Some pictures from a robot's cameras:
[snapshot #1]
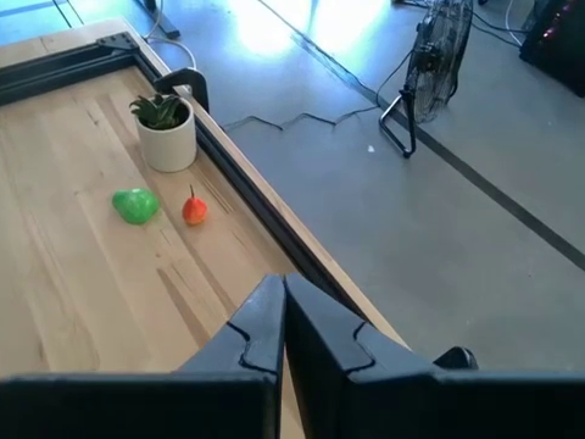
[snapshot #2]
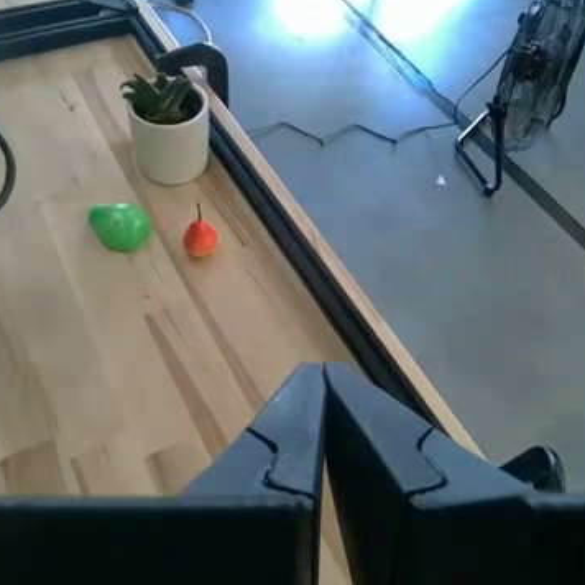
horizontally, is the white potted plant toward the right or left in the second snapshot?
left
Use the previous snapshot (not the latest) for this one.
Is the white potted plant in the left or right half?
left
